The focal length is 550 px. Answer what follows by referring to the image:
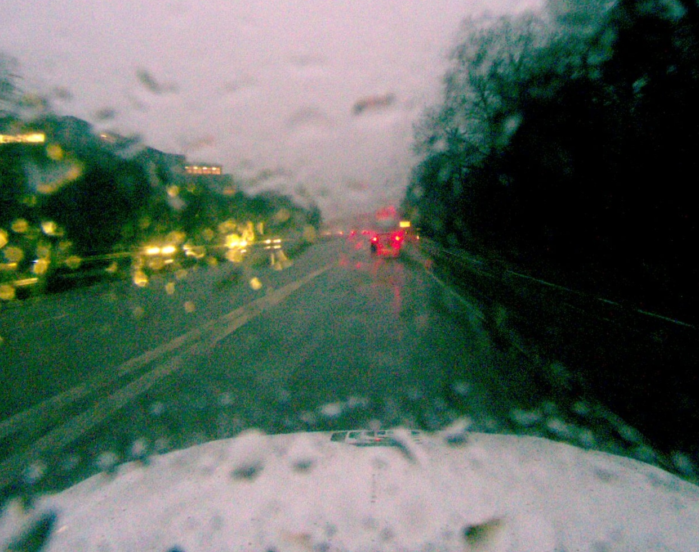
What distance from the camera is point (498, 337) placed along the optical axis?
313 inches

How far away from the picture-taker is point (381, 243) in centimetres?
2734

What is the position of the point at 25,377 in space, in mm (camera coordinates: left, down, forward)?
(3557, 1075, 6288)

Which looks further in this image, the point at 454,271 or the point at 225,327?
the point at 454,271

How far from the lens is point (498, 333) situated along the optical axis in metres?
7.85

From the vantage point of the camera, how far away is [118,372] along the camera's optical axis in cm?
618

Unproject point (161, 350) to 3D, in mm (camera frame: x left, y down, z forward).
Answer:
(2392, 920, 7218)

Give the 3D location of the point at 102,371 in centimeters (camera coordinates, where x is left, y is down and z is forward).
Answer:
(266, 99, 615)

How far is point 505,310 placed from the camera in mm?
9927

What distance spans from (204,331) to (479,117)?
3920cm

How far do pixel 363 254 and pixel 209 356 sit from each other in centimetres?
2074

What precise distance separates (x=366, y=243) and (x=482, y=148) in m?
21.8

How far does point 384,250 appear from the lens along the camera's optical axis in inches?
1076

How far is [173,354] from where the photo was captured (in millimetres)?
7055

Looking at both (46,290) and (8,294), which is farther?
(46,290)

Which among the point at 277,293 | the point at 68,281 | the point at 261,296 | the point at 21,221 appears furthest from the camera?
the point at 21,221

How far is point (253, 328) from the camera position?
28.5ft

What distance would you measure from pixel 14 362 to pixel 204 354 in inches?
88.7

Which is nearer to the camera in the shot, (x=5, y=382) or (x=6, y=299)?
(x=5, y=382)

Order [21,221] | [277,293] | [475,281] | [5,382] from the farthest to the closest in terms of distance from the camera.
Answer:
[21,221], [475,281], [277,293], [5,382]

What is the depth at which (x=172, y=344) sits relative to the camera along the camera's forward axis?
25.0 feet

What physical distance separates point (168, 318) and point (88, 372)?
154 inches

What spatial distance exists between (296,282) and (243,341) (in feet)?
26.5
